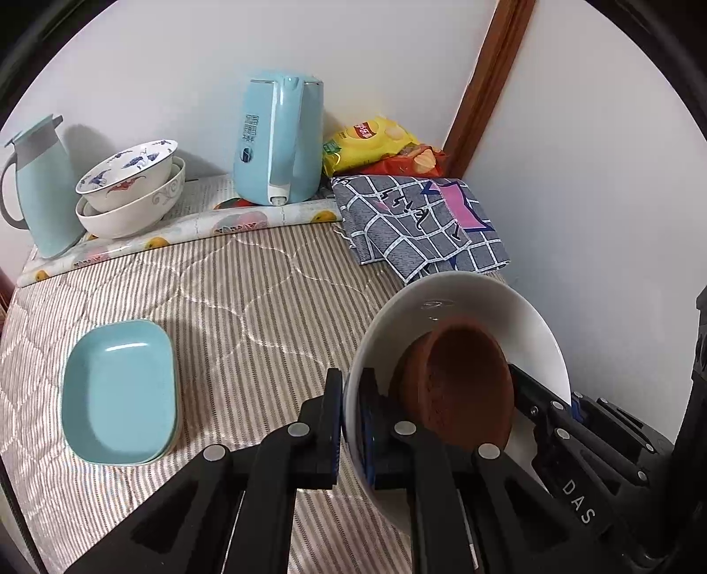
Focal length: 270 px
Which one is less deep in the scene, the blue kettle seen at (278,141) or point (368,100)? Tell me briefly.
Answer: Should be the blue kettle seen at (278,141).
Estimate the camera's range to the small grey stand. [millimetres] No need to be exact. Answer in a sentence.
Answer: I don't see the small grey stand anywhere in the frame.
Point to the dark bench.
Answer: I don't see any dark bench in this image.
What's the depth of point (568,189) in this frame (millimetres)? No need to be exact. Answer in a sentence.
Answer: That's 346 mm.
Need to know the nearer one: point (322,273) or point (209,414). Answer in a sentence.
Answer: The closer one is point (209,414).
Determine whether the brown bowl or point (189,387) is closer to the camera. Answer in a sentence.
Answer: The brown bowl is the nearer one.
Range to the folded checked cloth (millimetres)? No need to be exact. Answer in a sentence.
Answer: The folded checked cloth sits about 382 mm away.
